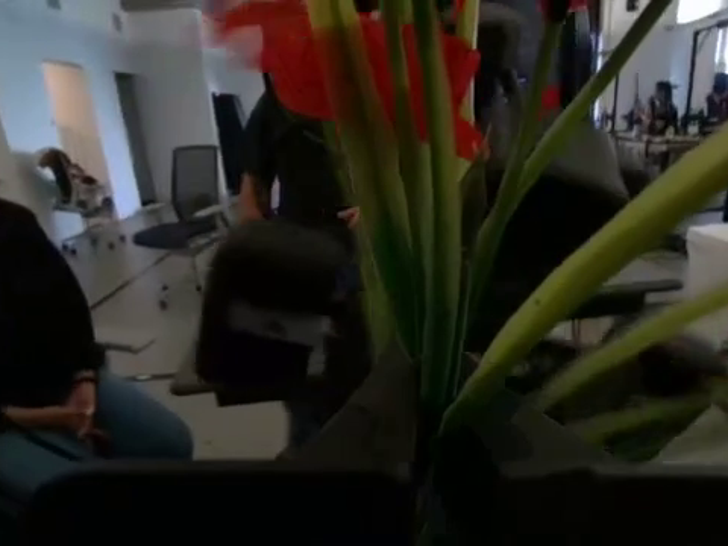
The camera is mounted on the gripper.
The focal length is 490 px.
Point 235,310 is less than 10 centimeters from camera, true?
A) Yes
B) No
B
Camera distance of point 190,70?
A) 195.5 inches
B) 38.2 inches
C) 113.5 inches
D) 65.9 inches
A
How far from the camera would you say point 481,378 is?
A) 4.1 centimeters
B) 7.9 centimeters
B
